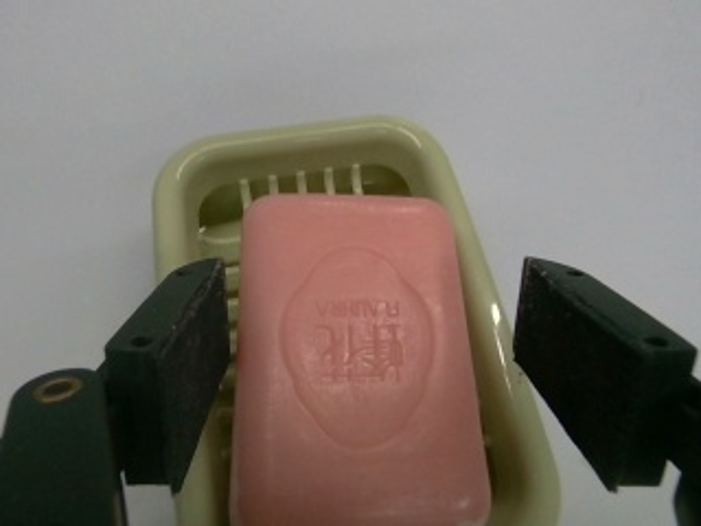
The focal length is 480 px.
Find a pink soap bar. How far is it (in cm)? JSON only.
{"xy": [358, 439], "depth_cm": 8.1}
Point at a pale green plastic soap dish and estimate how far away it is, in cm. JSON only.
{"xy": [375, 156], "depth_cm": 14.4}
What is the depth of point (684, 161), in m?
0.180
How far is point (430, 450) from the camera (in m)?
0.085
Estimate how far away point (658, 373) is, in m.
0.065
